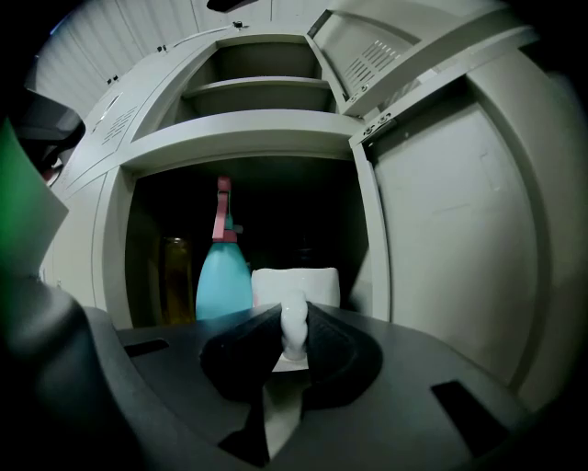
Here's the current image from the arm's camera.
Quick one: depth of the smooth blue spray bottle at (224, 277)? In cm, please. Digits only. 13
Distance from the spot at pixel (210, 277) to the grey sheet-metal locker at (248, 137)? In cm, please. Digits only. 14
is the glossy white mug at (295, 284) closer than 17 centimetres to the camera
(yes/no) Yes.
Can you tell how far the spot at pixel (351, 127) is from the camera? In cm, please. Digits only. 10
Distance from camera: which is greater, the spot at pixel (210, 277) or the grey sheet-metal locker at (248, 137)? spot at pixel (210, 277)
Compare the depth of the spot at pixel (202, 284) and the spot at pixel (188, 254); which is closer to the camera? spot at pixel (202, 284)
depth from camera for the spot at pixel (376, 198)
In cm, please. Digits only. 9
